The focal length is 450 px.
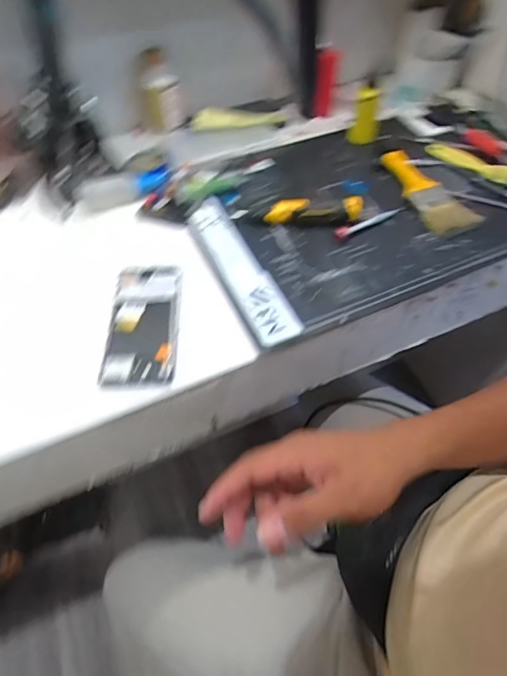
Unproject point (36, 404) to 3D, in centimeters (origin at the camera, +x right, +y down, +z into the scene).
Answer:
(-21.0, 6.3, 44.8)

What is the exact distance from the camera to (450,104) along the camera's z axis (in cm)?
73.4

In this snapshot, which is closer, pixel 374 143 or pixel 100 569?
pixel 374 143

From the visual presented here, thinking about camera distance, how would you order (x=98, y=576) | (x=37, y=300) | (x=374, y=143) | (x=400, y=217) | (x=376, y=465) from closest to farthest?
1. (x=376, y=465)
2. (x=37, y=300)
3. (x=400, y=217)
4. (x=374, y=143)
5. (x=98, y=576)

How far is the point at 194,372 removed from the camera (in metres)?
0.448

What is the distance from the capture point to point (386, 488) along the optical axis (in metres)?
0.337

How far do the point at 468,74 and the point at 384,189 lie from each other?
34.3cm

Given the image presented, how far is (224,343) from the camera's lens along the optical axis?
469 millimetres

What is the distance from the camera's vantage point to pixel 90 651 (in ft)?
3.247

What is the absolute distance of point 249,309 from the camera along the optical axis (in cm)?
49.0

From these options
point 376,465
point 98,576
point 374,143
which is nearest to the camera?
point 376,465

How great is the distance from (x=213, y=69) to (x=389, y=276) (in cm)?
48.1

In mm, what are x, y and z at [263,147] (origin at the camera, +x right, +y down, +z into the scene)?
(15, -296, 682)

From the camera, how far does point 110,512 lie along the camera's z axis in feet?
3.477

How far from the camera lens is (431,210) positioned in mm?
559

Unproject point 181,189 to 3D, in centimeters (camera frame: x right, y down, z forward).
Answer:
(-9.6, -20.1, 59.8)

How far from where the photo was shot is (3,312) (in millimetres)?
503

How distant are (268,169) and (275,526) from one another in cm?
47.8

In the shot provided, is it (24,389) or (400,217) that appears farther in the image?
(400,217)

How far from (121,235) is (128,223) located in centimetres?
2.0

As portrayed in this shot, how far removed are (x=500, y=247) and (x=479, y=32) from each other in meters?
0.402

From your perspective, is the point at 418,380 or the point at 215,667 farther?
the point at 418,380

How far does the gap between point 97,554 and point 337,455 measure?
0.906 m
